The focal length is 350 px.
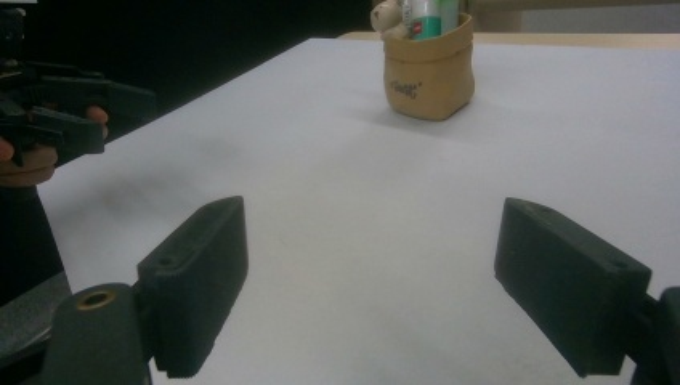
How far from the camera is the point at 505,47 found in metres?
0.421

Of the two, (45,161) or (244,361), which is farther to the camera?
(45,161)

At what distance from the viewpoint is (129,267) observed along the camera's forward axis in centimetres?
27.2

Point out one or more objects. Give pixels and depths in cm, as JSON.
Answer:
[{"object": "pouch", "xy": [430, 76], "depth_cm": 30.0}]

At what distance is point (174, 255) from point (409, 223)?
7.35 inches

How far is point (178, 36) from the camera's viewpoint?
1130mm

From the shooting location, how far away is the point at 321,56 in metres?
0.566

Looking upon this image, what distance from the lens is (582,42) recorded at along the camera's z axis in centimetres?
42.6

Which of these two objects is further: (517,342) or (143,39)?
(143,39)

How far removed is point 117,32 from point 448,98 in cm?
110.5

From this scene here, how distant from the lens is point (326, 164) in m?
0.317

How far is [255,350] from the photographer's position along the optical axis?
7.50 inches

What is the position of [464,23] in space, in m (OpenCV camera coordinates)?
(0.110, -0.149, 0.306)

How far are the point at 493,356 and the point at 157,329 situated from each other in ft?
0.491

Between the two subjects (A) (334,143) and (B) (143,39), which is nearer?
(A) (334,143)

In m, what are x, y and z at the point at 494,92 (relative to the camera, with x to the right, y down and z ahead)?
(0.155, -0.100, 0.346)

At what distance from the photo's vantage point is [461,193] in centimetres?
24.7

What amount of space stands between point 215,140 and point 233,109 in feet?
0.266
